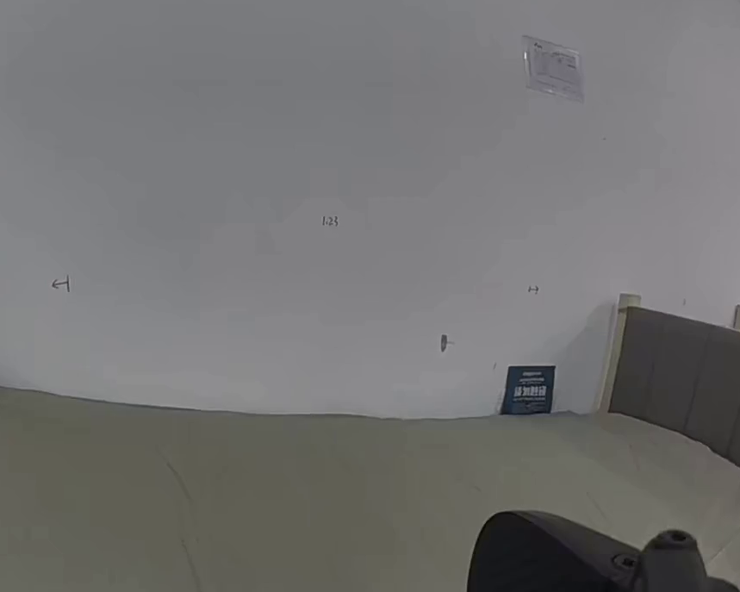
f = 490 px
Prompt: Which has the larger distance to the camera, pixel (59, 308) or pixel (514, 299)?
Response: pixel (514, 299)

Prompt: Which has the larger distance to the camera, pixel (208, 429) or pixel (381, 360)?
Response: pixel (381, 360)

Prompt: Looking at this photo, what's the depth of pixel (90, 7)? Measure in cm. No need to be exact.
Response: 93 centimeters

